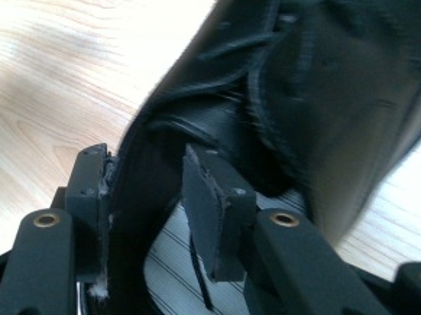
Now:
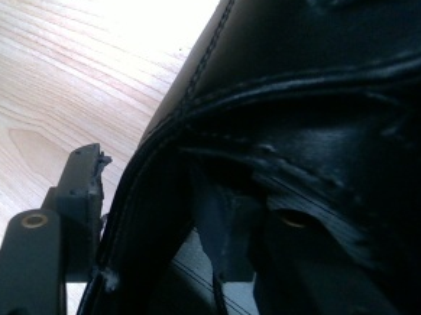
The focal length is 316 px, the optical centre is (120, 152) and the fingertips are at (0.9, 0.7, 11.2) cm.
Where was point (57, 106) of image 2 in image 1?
[90, 129]
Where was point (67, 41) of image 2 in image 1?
[101, 82]
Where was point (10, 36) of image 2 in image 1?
[60, 79]
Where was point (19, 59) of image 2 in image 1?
[66, 96]
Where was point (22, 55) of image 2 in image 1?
[68, 93]
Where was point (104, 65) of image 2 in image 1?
[127, 100]
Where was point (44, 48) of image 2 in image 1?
[84, 87]
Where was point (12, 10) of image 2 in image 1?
[63, 61]
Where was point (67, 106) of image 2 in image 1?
[98, 128]
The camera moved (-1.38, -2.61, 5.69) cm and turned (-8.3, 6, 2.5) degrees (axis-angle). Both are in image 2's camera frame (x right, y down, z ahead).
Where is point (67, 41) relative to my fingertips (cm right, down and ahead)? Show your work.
Same point in image 1: (101, 82)
Lens distortion: small
With the camera's turn undone = (101, 82) rotated by (8.3, -6, -2.5) degrees = (62, 32)
Shift in y = 32 - 41 = -9 px, too small to triangulate
Depth by eye ≈ 18.7 cm
Right of the camera = (x - centre x) · depth / focal length = (67 - 120) · 18.7 / 316 = -3.1 cm
Down from the camera = (y - centre y) · depth / focal length = (41 - 152) · 18.7 / 316 = -6.6 cm
Offset = (right, down, depth) - fingertips = (-3.1, -6.6, 18.7) - (0.9, 0.7, 11.2) = (-4.0, -7.3, 7.5) cm
Would closing now pinch that exact spot? no
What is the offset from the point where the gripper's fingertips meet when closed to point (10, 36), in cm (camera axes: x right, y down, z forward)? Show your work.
Same point in image 1: (60, 79)
Lens distortion: small
With the camera's turn undone = (60, 79) rotated by (8.3, -6, -2.5) degrees = (17, 30)
Shift in x = 17 - 10 = 7 px, too small to triangulate
Depth by eye ≈ 20.8 cm
Right of the camera = (x - centre x) · depth / focal length = (10 - 120) · 20.8 / 316 = -7.2 cm
Down from the camera = (y - centre y) · depth / focal length = (36 - 152) · 20.8 / 316 = -7.6 cm
Offset = (right, down, depth) - fingertips = (-7.2, -7.6, 20.8) - (0.9, 0.7, 11.2) = (-8.1, -8.3, 9.6) cm
Would closing now pinch that exact spot? no
